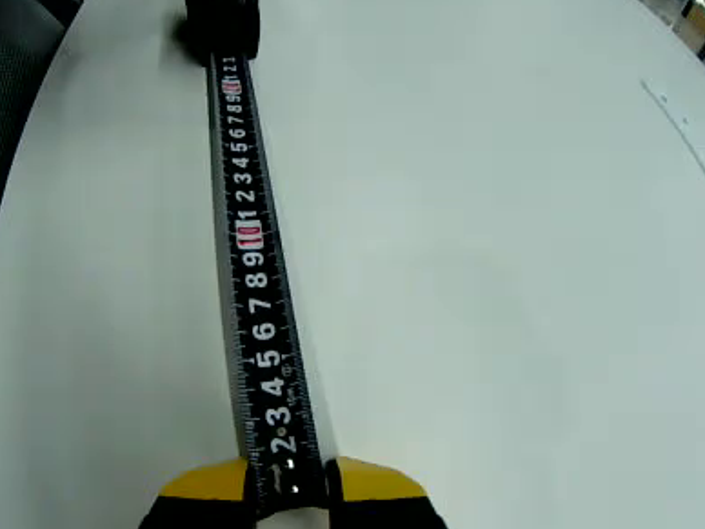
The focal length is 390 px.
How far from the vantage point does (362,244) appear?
166 millimetres

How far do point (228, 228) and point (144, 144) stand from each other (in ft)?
0.28

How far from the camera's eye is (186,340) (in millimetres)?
137

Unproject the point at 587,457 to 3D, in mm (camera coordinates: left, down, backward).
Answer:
(-112, 85, -136)

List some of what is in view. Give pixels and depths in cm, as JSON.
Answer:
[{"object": "blade", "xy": [248, 249], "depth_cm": 14.3}]

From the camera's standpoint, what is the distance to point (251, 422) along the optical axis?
0.371ft

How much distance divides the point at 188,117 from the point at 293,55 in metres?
0.08

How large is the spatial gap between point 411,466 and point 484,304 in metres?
0.07

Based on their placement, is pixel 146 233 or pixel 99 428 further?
pixel 146 233

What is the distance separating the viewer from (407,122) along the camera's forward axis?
0.20 m

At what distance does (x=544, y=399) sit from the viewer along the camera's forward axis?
146 mm

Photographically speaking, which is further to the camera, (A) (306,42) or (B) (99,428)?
(A) (306,42)

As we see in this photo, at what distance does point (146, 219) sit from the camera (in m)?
0.16

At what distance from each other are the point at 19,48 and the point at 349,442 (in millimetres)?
383

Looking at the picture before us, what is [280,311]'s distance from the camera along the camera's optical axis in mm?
134

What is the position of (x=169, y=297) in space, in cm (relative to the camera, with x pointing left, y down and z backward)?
(7.4, 1.3, -14.4)

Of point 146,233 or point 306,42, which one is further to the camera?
point 306,42

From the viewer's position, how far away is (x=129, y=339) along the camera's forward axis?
0.438ft
